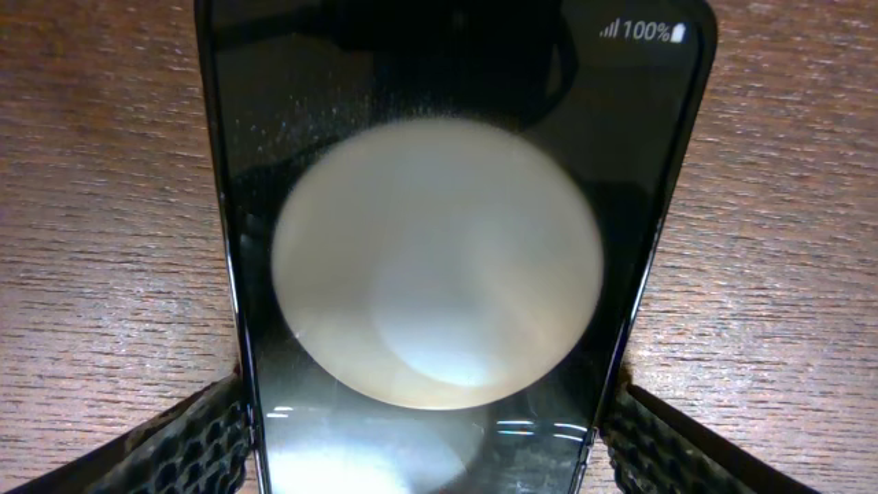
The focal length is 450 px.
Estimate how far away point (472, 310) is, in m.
0.076
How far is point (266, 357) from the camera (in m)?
0.083
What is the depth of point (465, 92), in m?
0.065
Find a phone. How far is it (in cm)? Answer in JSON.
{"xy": [574, 74], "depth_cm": 6.4}
